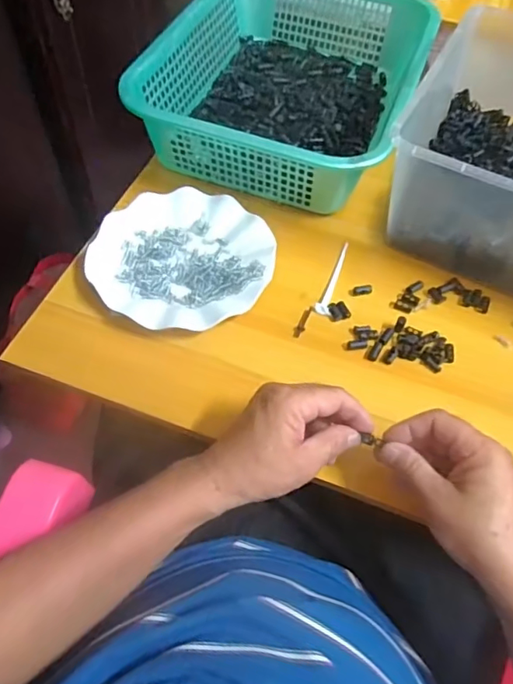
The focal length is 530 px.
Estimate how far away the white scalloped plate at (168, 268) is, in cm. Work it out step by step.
Edge pixels: (84, 258), (275, 258)
True span across the line of sight ~ 20.1 cm
Apparent span = 275 - 84 = 191 px
Distance from the camera = focal length * true span / apparent span = 530 * 20.1 / 191 = 55.8 cm
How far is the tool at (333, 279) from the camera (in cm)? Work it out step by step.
Edge pixels: (345, 243), (324, 316)
True span across the line of sight ~ 8.1 cm
Apparent span = sqrt((345 - 324)**2 + (316 - 243)**2) = 76 px
Distance from the camera = focal length * true span / apparent span = 530 * 8.1 / 76 = 56.5 cm
